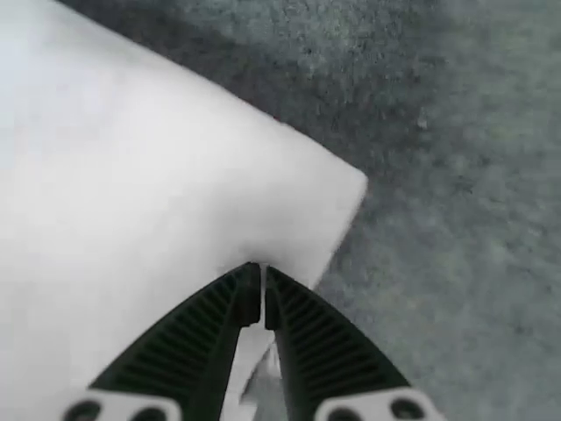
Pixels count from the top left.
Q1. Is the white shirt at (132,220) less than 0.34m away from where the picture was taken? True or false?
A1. true

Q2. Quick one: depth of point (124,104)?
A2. 0.158m

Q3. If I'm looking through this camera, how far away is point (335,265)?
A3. 0.214m

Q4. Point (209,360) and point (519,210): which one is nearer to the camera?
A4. point (209,360)

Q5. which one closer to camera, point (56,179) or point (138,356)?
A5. point (138,356)

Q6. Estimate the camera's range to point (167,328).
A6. 0.098m

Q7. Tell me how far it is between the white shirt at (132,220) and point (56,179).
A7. 0.033m

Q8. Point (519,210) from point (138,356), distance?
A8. 0.240m

